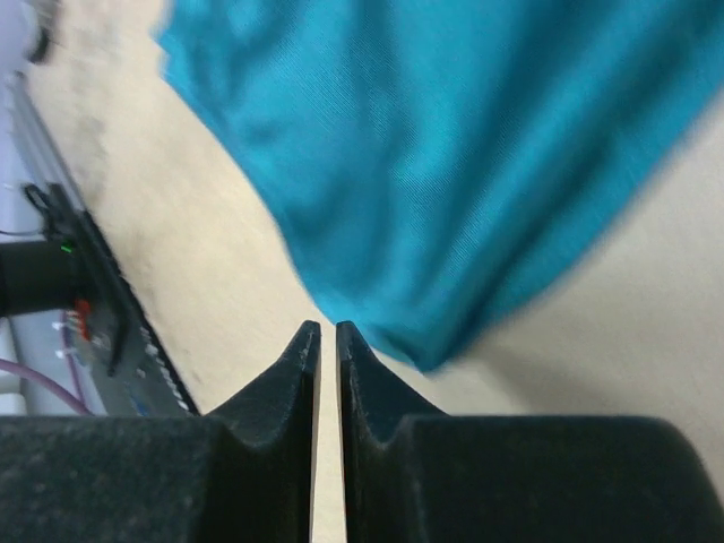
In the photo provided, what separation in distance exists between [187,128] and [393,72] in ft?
0.509

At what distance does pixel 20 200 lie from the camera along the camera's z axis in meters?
0.586

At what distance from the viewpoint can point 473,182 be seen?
14.2cm

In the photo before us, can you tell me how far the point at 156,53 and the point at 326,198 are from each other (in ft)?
0.579

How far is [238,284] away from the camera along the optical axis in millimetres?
251

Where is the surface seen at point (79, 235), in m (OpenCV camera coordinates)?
(-0.243, -0.031, 0.408)

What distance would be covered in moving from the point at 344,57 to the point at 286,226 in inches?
2.84

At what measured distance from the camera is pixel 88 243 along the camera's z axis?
15.85 inches

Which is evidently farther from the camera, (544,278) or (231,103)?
(231,103)

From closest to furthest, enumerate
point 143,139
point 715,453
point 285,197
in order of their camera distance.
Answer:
point 715,453
point 285,197
point 143,139

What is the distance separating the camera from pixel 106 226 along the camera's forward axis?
38.4 cm

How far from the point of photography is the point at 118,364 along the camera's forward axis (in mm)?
388

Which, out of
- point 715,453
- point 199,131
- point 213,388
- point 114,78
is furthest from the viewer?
point 114,78

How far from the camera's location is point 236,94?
0.225 metres

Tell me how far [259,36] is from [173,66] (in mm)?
79

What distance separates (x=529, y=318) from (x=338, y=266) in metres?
0.073

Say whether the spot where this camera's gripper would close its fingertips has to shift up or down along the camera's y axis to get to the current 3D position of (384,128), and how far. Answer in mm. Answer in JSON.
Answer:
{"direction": "up", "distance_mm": 65}

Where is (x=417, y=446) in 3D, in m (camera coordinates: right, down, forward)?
(0.004, 0.013, 0.035)

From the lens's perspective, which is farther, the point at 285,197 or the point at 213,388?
the point at 213,388

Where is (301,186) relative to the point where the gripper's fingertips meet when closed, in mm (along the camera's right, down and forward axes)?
(-14, -52, 51)

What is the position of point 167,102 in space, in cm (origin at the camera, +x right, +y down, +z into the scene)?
(-11.4, -9.9, 28.2)

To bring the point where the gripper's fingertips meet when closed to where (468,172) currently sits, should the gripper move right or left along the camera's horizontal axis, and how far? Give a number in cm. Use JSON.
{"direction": "right", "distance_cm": 4.1}

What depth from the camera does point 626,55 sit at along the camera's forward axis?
11.3 centimetres

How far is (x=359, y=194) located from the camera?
17.6 cm

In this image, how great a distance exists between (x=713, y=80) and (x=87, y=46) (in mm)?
409

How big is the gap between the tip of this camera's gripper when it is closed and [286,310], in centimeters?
7.9
